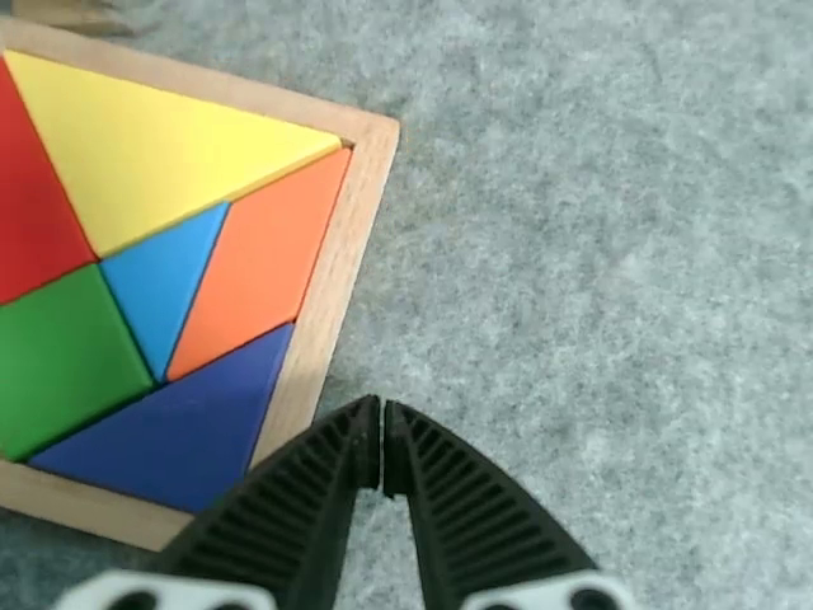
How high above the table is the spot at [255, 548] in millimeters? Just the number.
58

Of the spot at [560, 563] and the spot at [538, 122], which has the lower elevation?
spot at [538, 122]

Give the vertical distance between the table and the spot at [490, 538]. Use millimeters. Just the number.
57

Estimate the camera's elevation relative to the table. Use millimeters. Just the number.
148

